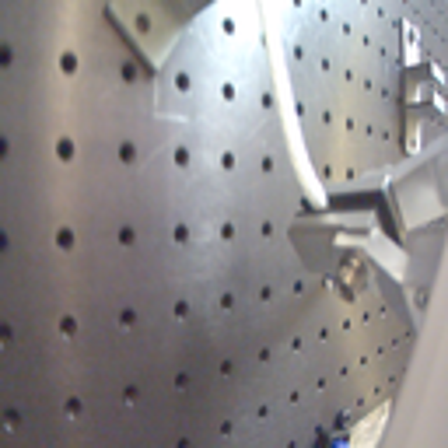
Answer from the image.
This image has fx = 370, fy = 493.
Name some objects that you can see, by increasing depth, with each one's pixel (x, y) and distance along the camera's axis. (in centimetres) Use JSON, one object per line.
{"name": "metal bracket", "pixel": [152, 29], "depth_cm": 13.8}
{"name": "metal bracket", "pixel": [421, 78], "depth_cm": 26.3}

